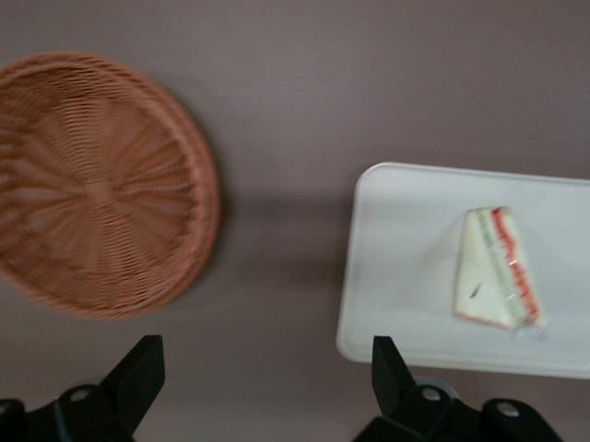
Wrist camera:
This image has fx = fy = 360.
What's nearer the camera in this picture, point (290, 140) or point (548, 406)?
point (290, 140)
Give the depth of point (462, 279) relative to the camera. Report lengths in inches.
17.9 in
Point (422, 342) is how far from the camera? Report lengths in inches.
19.0 in
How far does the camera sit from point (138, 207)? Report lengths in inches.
17.1 in
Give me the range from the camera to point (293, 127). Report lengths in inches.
16.6 in
